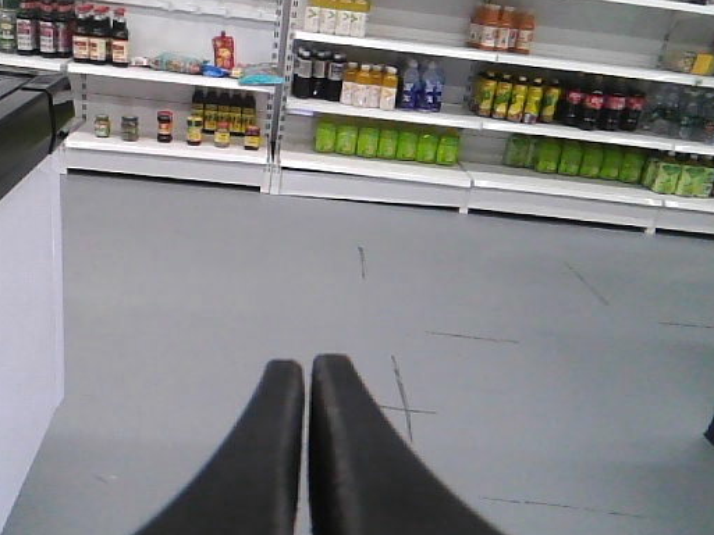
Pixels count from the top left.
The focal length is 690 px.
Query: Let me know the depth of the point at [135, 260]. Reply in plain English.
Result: 2.26 metres from the camera.
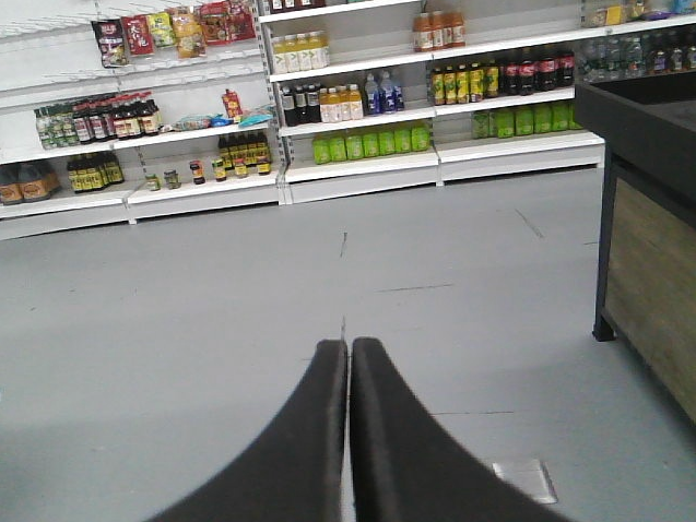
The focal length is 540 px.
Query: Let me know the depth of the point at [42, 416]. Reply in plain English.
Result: 1.66 metres from the camera.
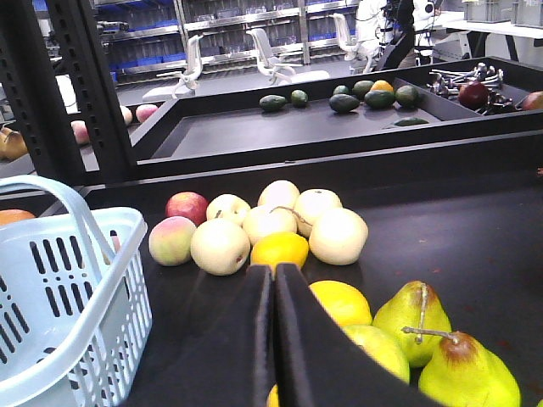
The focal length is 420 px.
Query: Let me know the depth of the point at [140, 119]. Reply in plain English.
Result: 1.52 metres from the camera.
